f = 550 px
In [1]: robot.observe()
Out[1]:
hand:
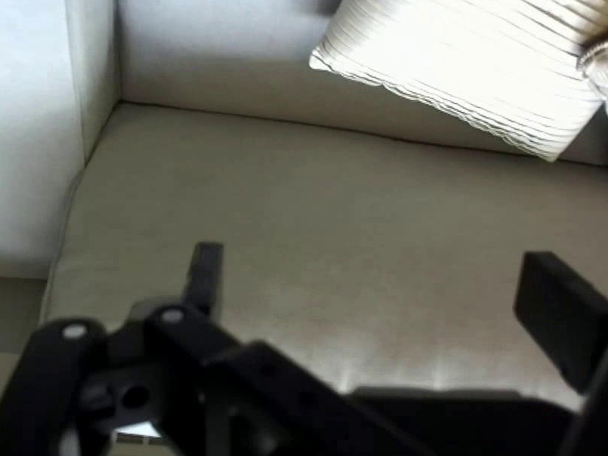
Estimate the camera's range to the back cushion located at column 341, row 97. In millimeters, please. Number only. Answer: 842
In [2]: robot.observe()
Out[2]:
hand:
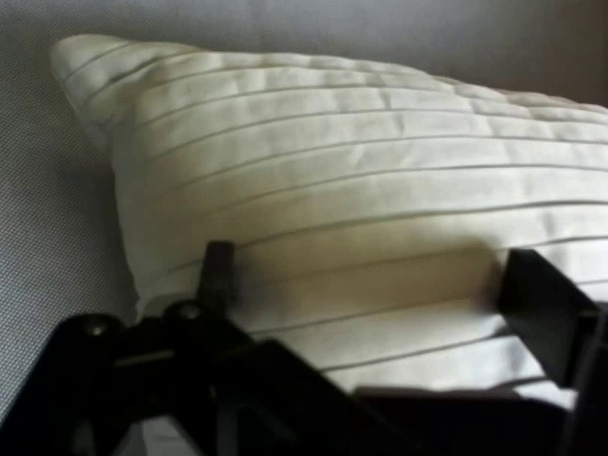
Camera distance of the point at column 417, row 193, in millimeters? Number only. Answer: 165
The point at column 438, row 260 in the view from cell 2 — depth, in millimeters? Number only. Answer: 158
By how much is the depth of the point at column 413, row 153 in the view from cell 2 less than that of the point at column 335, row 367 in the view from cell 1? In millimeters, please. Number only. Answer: 487
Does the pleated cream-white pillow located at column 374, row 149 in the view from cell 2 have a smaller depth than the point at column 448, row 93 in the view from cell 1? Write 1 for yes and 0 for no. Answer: 1
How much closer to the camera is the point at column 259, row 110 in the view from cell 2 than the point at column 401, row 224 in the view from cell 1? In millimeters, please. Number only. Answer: 623
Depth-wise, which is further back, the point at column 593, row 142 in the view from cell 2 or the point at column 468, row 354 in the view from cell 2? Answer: point at column 593, row 142 in the view from cell 2
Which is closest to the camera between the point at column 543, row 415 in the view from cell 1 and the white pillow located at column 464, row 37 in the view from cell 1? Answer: point at column 543, row 415 in the view from cell 1
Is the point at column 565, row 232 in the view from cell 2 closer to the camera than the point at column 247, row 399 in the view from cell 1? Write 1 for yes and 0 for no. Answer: 0
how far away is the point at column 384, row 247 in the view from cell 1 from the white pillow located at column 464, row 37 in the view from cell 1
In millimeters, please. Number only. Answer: 279
